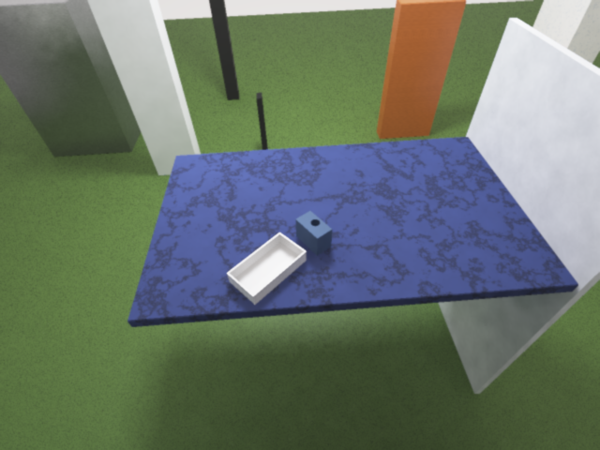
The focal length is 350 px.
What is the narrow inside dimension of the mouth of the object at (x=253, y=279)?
0.082 meters
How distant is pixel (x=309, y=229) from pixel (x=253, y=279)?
0.175 meters
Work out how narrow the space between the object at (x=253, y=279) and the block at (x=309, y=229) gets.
0.028 meters
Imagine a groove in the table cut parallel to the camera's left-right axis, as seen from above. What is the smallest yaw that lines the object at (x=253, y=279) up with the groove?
47°
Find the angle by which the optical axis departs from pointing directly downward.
44°
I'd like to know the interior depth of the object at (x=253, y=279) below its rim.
0.031 meters
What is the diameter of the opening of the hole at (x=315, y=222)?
0.023 meters
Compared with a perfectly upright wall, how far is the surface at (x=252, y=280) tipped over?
90°
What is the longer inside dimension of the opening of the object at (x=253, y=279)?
0.158 meters
